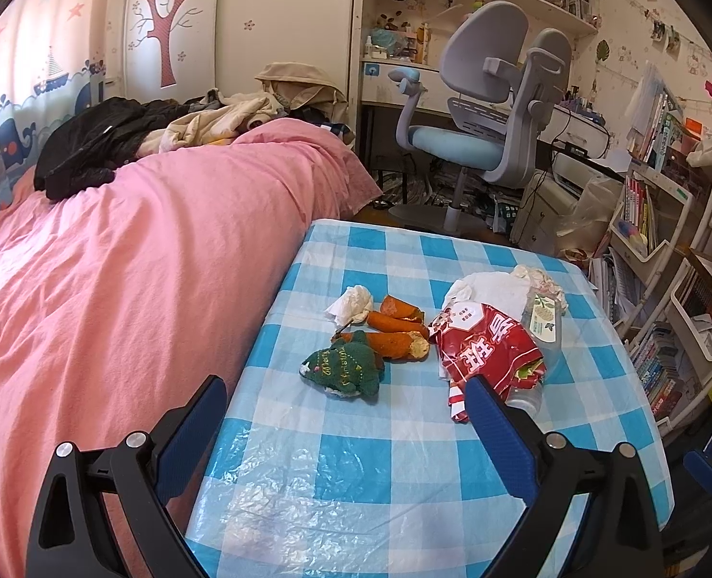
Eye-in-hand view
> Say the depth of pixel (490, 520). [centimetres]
roughly 15 centimetres
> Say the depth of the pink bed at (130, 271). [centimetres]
roughly 26 centimetres
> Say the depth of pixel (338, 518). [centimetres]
roughly 16 centimetres
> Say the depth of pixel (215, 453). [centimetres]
roughly 18 centimetres
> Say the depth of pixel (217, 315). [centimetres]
roughly 26 centimetres
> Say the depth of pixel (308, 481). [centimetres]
roughly 18 centimetres
